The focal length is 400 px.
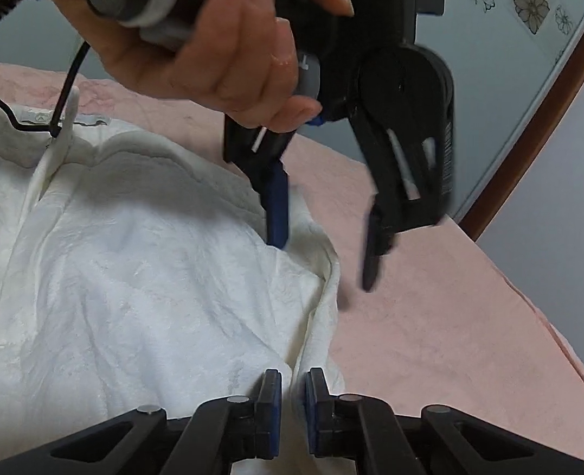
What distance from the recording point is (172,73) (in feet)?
0.506

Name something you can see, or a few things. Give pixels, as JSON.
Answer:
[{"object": "pink bed", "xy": [460, 312]}, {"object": "pants", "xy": [80, 274]}]

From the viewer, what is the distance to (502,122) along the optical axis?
1.265 meters

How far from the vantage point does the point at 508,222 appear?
141.7 centimetres

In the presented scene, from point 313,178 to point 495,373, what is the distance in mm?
271

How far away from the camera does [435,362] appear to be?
0.268 metres

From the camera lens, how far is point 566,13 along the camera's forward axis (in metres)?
1.030

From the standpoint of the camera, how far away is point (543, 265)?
4.142ft

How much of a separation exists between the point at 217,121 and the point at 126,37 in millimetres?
287

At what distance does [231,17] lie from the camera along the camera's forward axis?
13.7 centimetres

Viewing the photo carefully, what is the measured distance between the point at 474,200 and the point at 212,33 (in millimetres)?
1515

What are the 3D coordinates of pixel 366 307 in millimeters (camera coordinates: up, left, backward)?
(-50, -54, -283)

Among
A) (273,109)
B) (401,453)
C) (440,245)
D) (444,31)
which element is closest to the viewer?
(401,453)

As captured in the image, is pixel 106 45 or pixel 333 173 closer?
pixel 106 45

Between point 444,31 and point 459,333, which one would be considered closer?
point 459,333

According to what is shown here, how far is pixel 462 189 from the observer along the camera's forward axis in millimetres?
1390

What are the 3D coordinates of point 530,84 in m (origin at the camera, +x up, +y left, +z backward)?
(0.577, -0.845, -1.199)

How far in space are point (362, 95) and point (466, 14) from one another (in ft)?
3.390
